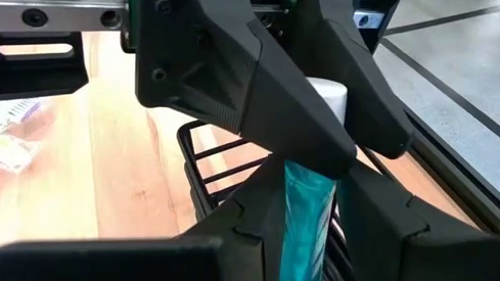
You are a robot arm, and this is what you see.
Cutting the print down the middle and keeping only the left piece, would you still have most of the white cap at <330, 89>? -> no
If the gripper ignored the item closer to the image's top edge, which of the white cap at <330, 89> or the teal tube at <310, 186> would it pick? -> the teal tube
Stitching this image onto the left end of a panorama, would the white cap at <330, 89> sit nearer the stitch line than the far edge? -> yes
